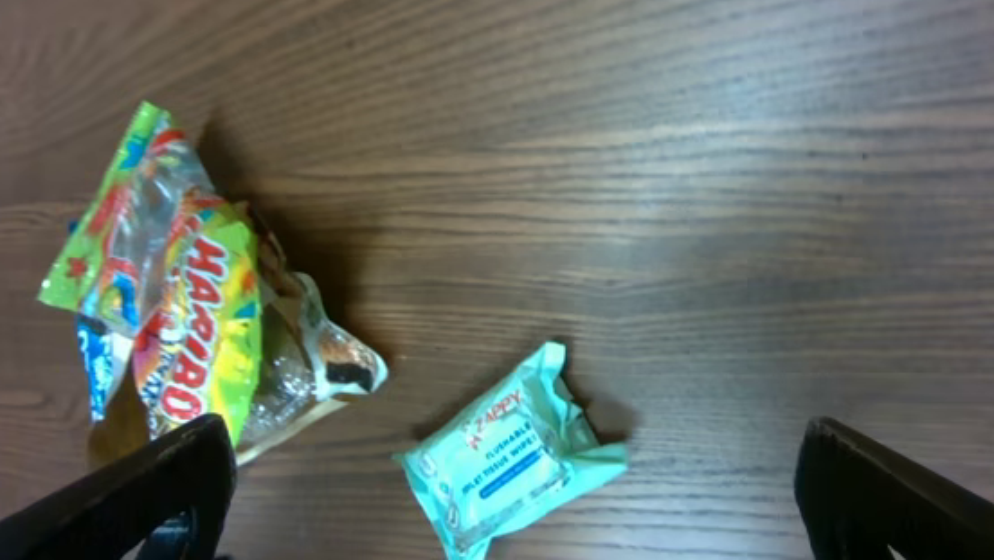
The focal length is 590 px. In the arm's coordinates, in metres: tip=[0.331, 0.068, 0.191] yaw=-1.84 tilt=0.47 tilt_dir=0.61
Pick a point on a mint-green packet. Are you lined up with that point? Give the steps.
Mint-green packet: at (514, 460)
Going straight down, the gripper lands at: (666, 254)
Offset right in the image ≈ -0.063 m
Offset up in the image ≈ -0.099 m
Image right, in the arm's axes = (cos(yaw), sin(yaw)) = (cos(-1.84), sin(-1.84)) = (-0.266, -0.964)
Image up, in the arm's axes = (-sin(yaw), cos(yaw)) = (0.964, -0.266)
Move = offset right × image right + offset up × image up = -0.063 × (-0.266, -0.964) + (-0.099) × (0.964, -0.266) = (-0.079, 0.087) m
Target = tip + move = (0.331, 0.068) + (-0.079, 0.087) = (0.252, 0.155) m
Length of the move = √((-0.079)² + 0.087²) = 0.118 m
Lined up (within 0.02 m)? 0.118 ≥ 0.02, so no
